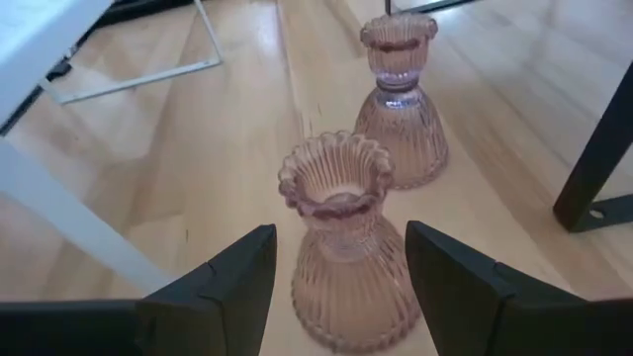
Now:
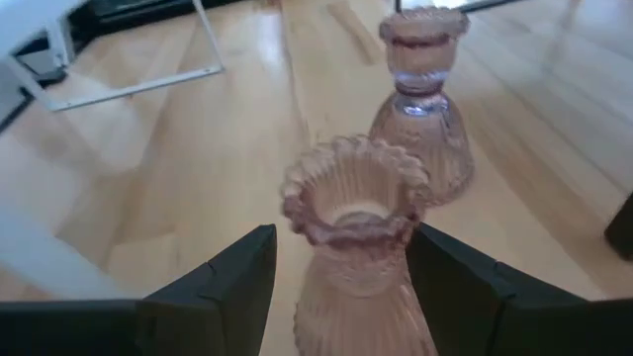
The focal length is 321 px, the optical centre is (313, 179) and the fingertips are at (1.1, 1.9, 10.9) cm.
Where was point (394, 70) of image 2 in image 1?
[374, 70]
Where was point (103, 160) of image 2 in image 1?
[112, 150]
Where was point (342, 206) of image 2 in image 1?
[329, 187]
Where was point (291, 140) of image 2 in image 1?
[287, 131]
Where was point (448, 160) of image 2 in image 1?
[423, 148]
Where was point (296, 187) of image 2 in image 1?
[291, 172]
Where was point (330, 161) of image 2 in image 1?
[318, 152]
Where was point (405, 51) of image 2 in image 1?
[382, 54]
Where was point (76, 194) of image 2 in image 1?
[88, 181]
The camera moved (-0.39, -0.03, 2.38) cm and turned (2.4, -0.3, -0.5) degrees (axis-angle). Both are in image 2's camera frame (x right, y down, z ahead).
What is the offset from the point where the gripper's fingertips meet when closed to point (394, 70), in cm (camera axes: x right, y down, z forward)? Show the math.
Same point in image 1: (374, 70)
Lens distortion: small
With the camera's turn undone = (374, 70) rotated by (-2.4, 0.3, 0.5) degrees = (376, 85)
Shift in x = 376 − 394 = -18 px
Pixels from centre = 376 − 313 = 63 px
Depth = (focal length × move right − pixels from centre × move ahead) ÷ shift = (321 × (-0.39) − 63 × 2.38) ÷ (-18) = (-125.19 − 149.94) ÷ (-18) = -275.13 ÷ (-18) = 15.3 cm
Right of the camera = (x − centre x) × depth ÷ focal length = (394 − 313) × 15.3 ÷ 321 = 3.9 cm
Down from the camera = (y − centre y) × depth ÷ focal length = (70 − 179) × 15.3 ÷ 321 = -5.2 cm
From the fingertips = (right, down, depth) − fingertips = (3.9, -5.2, 15.3) − (1.1, 1.9, 10.9) = (2.8, -7.1, 4.4) cm
Between the fingers? no
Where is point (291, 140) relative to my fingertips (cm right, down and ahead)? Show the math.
Same point in image 1: (287, 131)
Lens distortion: small
With the camera's turn undone = (287, 131) rotated by (-2.4, 0.3, 0.5) degrees = (289, 144)
Shift in y = 144 − 140 = 4 px, too small to triangulate
Estimated depth ≈ 24.8 cm
Right of the camera = (x − centre x) × depth ÷ focal length = (291 − 313) × 24.8 ÷ 321 = -1.7 cm
Down from the camera = (y − centre y) × depth ÷ focal length = (140 − 179) × 24.8 ÷ 321 = -3.0 cm
From the fingertips = (right, down, depth) − fingertips = (-1.7, -3.0, 24.8) − (1.1, 1.9, 10.9) = (-2.8, -4.9, 13.9) cm
Between the fingers? no
